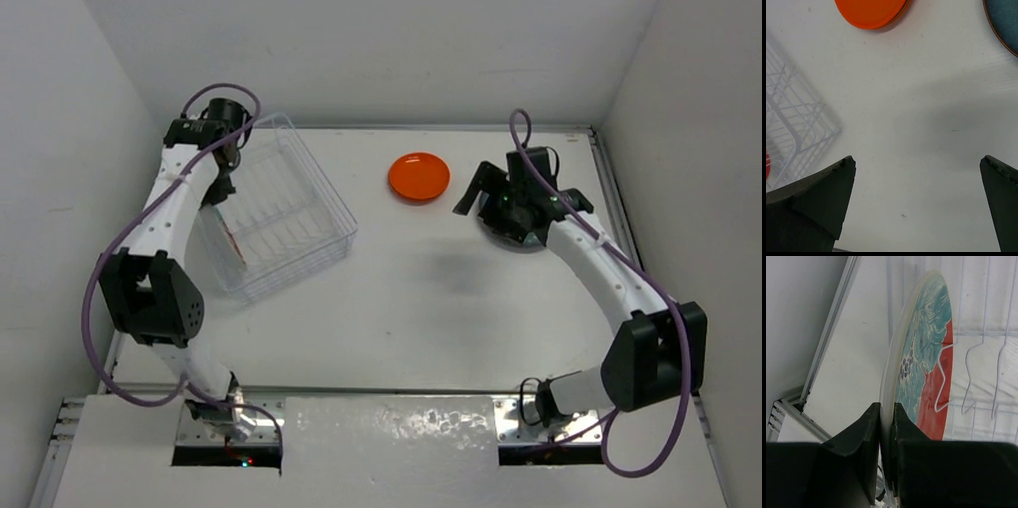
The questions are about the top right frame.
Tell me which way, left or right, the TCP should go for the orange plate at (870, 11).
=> left
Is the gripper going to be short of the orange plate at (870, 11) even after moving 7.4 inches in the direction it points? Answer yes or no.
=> yes
